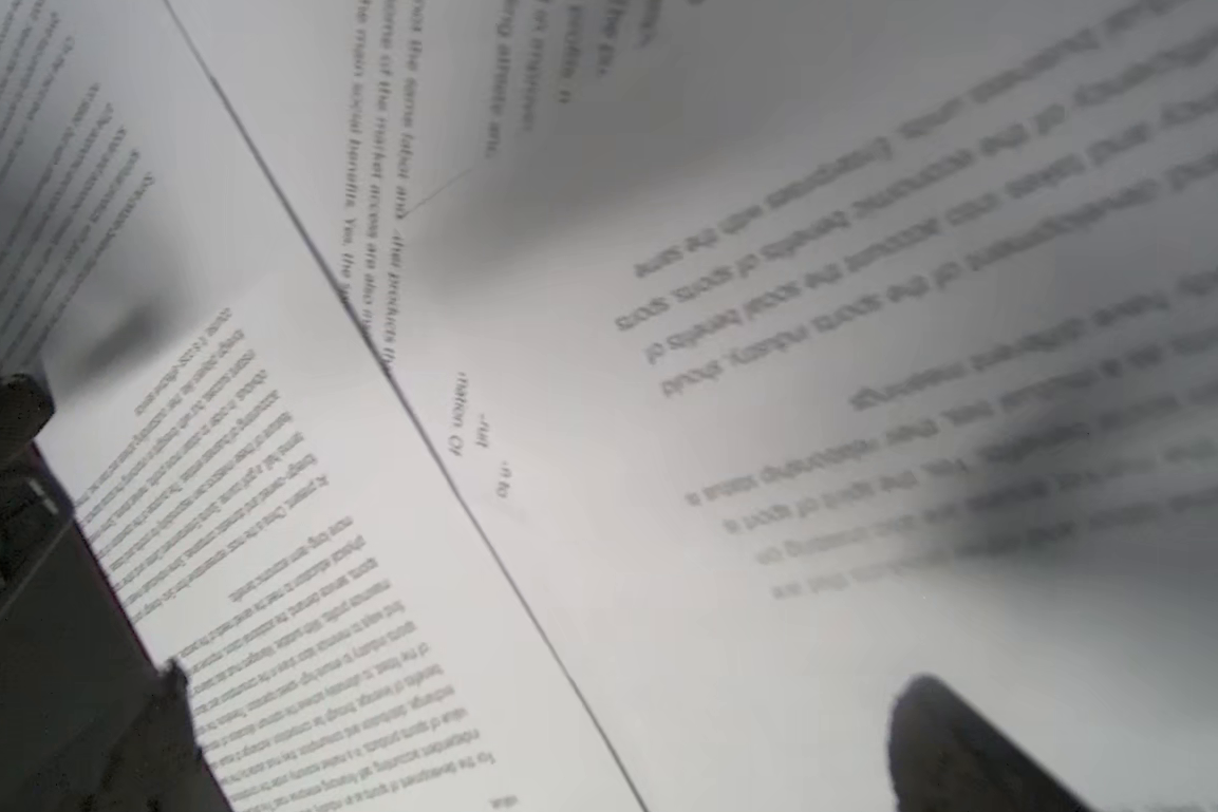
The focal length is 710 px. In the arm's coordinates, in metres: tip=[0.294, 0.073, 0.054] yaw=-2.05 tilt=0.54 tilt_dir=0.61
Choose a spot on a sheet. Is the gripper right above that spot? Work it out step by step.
Sheet: pixel (1022, 326)
Spot straight below the gripper: (653, 549)
Offset right in the picture ≈ 0.053 m
Offset up in the picture ≈ 0.046 m
Picture right, in the arm's axes = (cos(yaw), sin(yaw)) = (cos(-2.05), sin(-2.05)) = (-0.461, -0.887)
Picture up, in the arm's axes = (-sin(yaw), cos(yaw)) = (0.887, -0.461)
Move = offset right · picture right + offset up · picture up = 0.053 · (-0.461, -0.887) + 0.046 · (0.887, -0.461) = (0.016, -0.068) m
Target = tip + move = (0.294, 0.073) + (0.016, -0.068) = (0.310, 0.005) m
Length of the move = √(0.016² + (-0.068)²) = 0.070 m
Lined up (within 0.02 m)? 0.070 ≥ 0.02, so no
